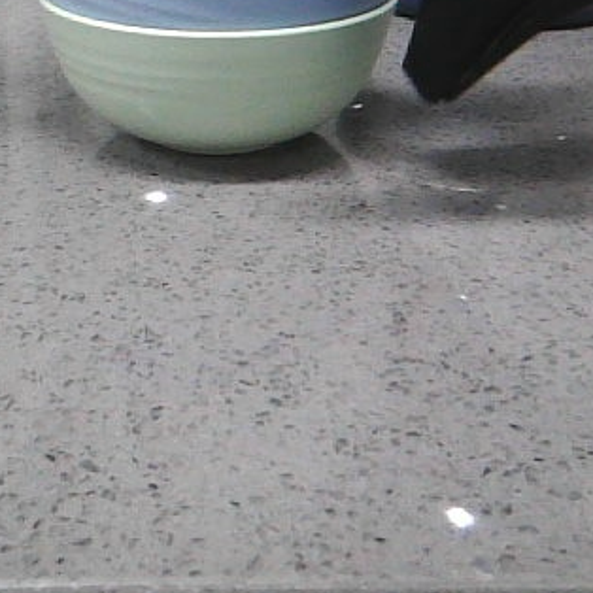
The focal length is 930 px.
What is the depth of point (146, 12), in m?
0.291
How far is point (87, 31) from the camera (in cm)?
30.5
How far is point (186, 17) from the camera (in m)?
0.289
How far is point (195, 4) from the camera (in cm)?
28.6
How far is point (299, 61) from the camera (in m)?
0.298
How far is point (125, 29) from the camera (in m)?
0.297
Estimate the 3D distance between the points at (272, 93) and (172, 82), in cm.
3.3
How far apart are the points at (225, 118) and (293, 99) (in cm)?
2.3
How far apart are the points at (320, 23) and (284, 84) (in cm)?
2.2
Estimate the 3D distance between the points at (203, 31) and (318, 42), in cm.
3.8
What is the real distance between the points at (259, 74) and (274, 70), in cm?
0.5
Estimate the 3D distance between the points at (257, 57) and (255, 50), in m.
0.003
